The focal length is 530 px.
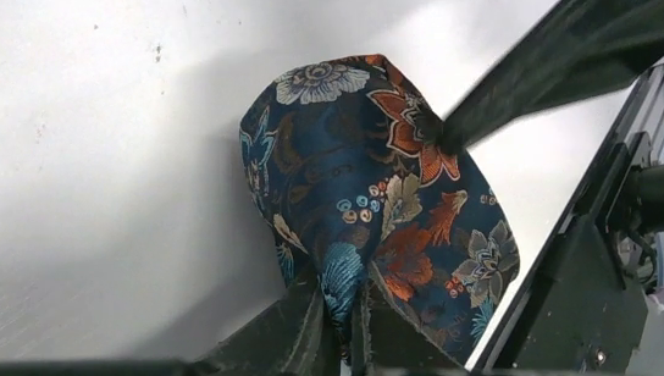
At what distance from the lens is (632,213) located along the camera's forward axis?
447 mm

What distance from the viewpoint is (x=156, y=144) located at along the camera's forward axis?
0.164 metres

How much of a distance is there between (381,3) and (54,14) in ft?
0.494

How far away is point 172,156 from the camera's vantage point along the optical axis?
0.549 ft

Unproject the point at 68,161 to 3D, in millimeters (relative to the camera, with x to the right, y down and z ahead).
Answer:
(-70, -7, 146)

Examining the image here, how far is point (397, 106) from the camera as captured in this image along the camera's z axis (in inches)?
5.52

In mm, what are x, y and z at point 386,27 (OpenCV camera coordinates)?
(26, -77, 256)

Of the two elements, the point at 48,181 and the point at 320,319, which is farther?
the point at 48,181

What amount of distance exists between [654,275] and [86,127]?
51.2 cm

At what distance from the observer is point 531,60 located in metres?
0.117

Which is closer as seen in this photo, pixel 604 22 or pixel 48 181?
pixel 604 22

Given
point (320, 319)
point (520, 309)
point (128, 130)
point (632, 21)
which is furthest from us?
point (520, 309)

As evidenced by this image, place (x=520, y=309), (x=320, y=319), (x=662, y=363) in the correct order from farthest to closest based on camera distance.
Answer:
(x=662, y=363), (x=520, y=309), (x=320, y=319)

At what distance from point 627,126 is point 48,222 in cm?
53.3

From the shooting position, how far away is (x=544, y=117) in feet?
1.232

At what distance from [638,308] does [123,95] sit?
0.462 metres

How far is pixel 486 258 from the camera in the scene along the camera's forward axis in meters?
0.142

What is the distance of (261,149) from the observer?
14.8 centimetres

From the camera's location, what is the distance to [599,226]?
40.4 cm

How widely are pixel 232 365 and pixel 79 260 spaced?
86 millimetres

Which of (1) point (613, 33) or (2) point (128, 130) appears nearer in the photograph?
(1) point (613, 33)

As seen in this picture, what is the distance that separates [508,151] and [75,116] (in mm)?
252

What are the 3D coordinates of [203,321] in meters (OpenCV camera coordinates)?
(-0.040, 0.041, 0.165)
